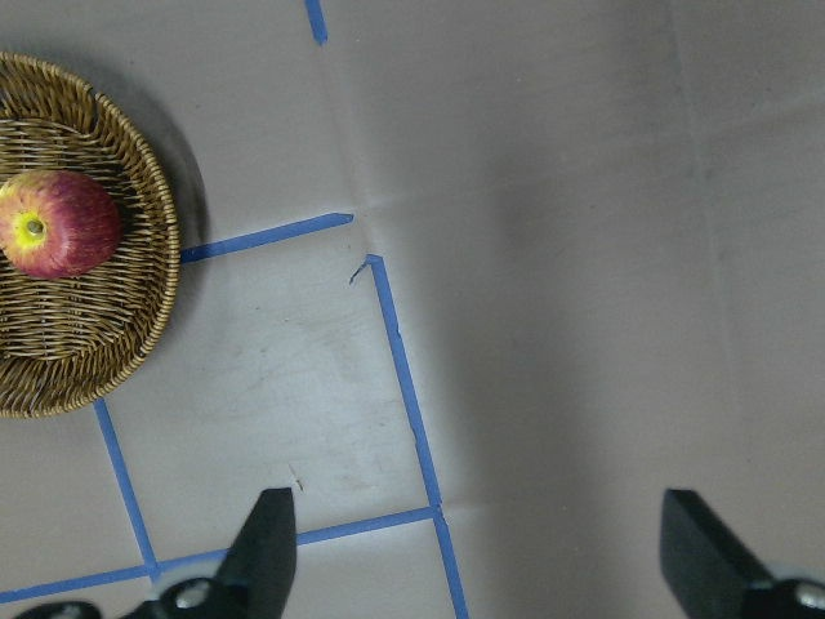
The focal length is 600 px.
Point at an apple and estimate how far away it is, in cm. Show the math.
Location: (61, 228)
Edge pixels: (61, 170), (61, 276)
Size in the image = 276 - 170 = 106 px
True size ≈ 7.0 cm
Distance from the camera = focal length · true size / size in the image = 600 · 7.0 / 106 = 39.6 cm
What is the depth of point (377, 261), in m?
0.44
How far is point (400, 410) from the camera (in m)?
0.46
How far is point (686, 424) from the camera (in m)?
0.46
